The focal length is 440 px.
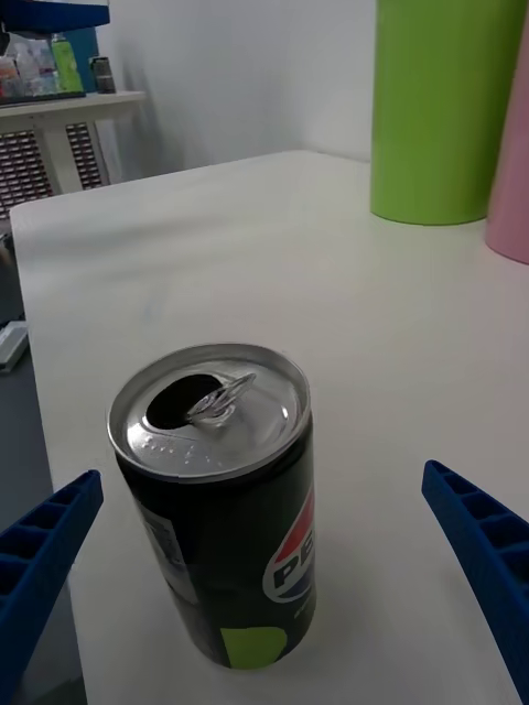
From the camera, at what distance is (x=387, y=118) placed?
47.1 cm

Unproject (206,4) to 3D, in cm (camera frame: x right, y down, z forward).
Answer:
(-13.6, -89.4, 108.8)

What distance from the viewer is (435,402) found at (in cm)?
25.3

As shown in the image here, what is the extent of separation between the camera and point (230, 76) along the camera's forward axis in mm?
1104

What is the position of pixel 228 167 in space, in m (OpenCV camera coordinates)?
(-0.062, -0.376, 0.863)

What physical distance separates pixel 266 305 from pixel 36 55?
64.51 inches

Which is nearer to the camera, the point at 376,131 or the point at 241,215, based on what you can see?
the point at 376,131

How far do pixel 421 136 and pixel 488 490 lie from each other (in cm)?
39.3

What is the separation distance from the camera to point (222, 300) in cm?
38.4

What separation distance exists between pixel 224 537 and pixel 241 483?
1.8 centimetres

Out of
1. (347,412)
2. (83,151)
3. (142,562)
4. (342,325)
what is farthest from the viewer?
(83,151)

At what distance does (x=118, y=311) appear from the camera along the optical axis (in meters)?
0.381

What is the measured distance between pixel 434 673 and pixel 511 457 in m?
0.113

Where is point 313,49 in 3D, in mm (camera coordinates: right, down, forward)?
(101, -578, 806)

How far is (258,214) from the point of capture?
0.589m

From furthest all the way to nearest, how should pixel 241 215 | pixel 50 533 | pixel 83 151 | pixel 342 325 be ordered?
1. pixel 83 151
2. pixel 241 215
3. pixel 342 325
4. pixel 50 533

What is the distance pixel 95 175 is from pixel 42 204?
234.8 centimetres

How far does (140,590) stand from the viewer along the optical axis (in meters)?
0.174

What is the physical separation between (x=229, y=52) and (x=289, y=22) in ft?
0.937

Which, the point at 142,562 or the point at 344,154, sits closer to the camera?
the point at 142,562

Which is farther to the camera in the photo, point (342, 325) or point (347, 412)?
point (342, 325)

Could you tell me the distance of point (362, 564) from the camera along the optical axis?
17.6cm

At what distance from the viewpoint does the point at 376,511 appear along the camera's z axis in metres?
0.196
